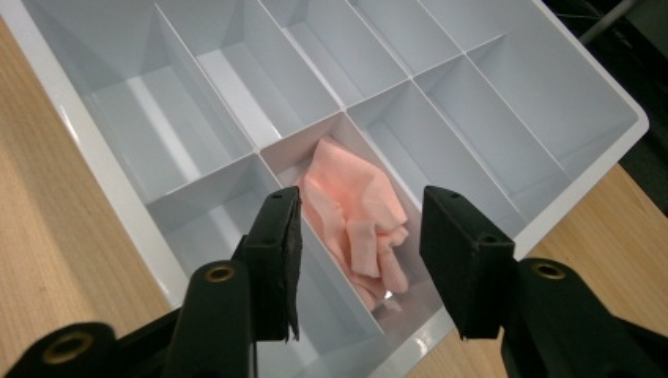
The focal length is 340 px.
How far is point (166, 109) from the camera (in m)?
0.229
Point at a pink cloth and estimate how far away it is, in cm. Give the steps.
Pixel: (353, 210)
Edge pixels: (315, 151), (407, 287)
Size in the image = sqrt((407 - 315)**2 + (287 - 151)**2) = 164 px
Actual size ~ 10.0 cm
Depth = focal length * actual size / size in the image = 340 * 10.0 / 164 = 20.7 cm
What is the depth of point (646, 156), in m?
1.436
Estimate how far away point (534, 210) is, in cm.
19.2
